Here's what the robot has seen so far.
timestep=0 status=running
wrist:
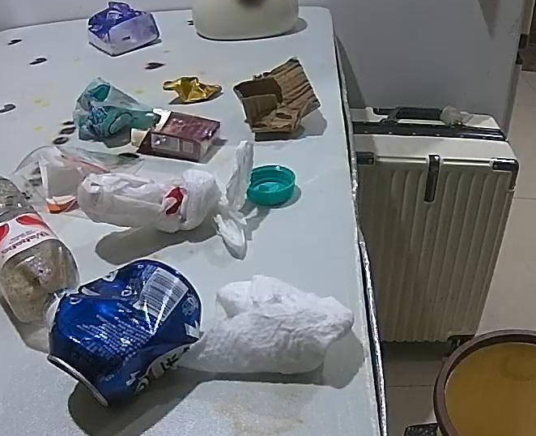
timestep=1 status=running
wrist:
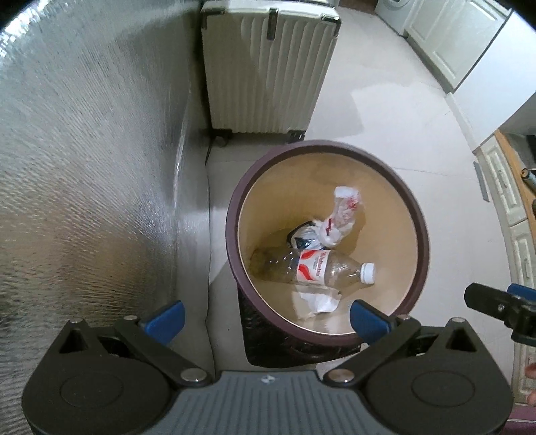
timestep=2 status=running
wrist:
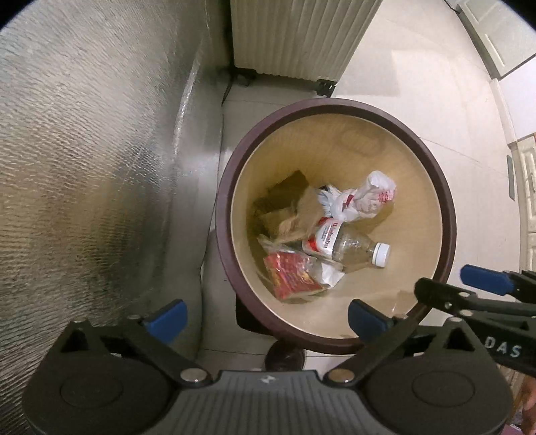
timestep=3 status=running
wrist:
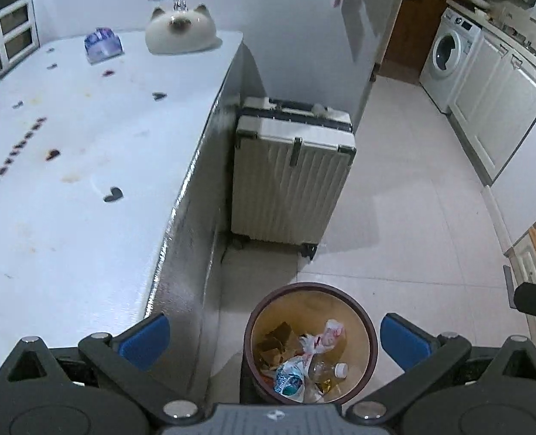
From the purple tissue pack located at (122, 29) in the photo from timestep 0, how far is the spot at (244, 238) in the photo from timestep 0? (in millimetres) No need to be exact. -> 585 millimeters
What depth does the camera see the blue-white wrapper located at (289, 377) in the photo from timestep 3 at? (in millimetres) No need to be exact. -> 561 millimeters
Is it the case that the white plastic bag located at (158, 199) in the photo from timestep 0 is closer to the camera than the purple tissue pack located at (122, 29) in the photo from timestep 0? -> yes
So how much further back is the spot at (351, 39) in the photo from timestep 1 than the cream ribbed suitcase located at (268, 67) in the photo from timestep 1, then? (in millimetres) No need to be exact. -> 669 millimeters
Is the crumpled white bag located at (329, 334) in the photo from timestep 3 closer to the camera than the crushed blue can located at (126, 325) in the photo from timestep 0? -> no
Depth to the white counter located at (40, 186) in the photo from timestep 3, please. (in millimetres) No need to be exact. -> 391 millimeters
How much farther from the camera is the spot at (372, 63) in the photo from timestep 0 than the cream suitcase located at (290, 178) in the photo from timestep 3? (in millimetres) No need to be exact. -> 256 millimeters
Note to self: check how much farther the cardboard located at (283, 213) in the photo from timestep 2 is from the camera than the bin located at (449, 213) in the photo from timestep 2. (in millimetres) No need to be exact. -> 131 millimeters
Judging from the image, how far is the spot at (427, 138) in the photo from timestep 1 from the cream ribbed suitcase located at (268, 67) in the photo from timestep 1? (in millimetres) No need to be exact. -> 931 millimeters
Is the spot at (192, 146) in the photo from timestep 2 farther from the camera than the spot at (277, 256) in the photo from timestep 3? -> no
